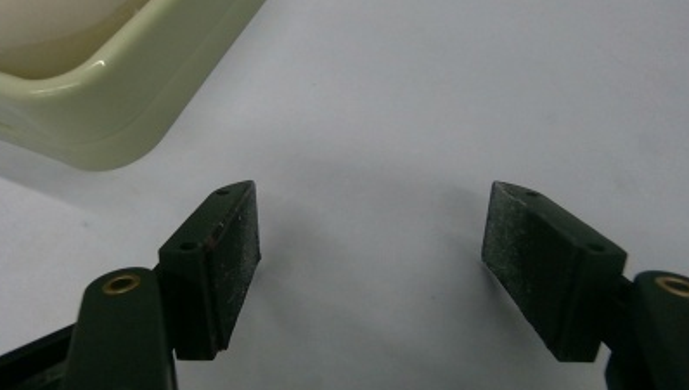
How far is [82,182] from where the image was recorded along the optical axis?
0.125 metres

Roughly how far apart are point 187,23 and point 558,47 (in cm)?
14.2

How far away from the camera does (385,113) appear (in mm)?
137

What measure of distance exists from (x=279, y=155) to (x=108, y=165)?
0.189 ft

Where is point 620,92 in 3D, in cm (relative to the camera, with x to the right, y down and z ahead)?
(10.3, -3.8, 14.1)

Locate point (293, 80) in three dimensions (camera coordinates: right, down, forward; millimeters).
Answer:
(-20, -44, 146)

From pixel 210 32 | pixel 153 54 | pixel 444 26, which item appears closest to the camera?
pixel 153 54

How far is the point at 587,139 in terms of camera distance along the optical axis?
5.15 inches

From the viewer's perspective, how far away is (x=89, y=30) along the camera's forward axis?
0.108 meters

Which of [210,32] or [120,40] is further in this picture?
[210,32]

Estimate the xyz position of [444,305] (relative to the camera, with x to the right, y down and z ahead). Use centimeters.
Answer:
(2.8, 3.1, 10.5)

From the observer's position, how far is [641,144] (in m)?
0.130

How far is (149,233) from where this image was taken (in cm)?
11.6

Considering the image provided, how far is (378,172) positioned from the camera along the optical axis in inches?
4.95

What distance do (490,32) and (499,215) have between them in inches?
4.04

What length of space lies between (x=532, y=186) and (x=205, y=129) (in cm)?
11.4

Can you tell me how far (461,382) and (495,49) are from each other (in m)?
0.125

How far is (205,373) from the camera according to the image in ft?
0.319

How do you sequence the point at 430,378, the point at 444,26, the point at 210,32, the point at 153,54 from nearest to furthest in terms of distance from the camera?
the point at 430,378, the point at 153,54, the point at 210,32, the point at 444,26

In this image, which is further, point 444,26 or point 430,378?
point 444,26

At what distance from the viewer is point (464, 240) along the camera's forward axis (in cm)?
11.4

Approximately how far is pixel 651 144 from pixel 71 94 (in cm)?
18.2

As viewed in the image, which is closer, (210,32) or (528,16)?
(210,32)
